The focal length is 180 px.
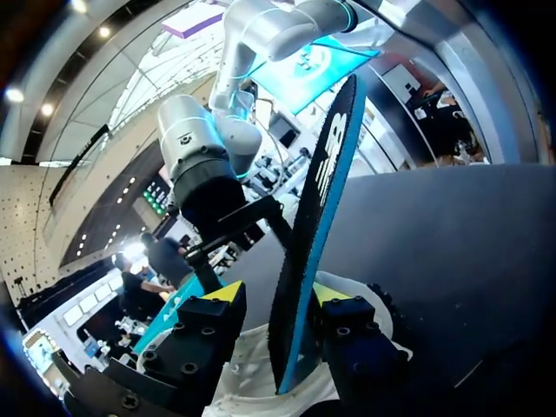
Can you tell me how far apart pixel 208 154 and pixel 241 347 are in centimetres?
21.5

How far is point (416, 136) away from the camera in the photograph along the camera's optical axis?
1340 mm

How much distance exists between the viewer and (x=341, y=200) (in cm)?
54.8

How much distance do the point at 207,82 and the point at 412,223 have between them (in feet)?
20.61

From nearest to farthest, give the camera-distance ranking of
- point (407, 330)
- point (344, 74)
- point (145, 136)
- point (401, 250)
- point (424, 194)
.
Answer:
point (407, 330)
point (401, 250)
point (424, 194)
point (344, 74)
point (145, 136)

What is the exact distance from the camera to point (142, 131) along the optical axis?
419.4cm

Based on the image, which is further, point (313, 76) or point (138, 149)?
point (138, 149)

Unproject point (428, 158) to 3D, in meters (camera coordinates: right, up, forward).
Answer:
(1.632, 0.581, 1.401)

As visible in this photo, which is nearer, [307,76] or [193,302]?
[193,302]

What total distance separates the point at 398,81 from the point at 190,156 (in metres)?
2.01

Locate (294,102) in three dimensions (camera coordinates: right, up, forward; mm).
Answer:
(129, 802, 1169)

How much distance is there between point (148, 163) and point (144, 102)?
2093mm

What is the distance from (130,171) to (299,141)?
226.08 inches

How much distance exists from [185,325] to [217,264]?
2113 millimetres

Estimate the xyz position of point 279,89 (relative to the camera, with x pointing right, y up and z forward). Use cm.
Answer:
(2.2, 90.5, 113.8)

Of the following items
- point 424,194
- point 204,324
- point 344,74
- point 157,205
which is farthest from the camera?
point 157,205

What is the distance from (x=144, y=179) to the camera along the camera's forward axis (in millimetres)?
5087

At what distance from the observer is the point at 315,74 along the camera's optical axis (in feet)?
3.49

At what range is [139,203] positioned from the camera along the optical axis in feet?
17.60

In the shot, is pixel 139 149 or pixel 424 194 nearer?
pixel 424 194

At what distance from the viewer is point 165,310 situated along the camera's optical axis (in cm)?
60.8

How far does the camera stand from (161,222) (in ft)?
18.76

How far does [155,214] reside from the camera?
5582 mm
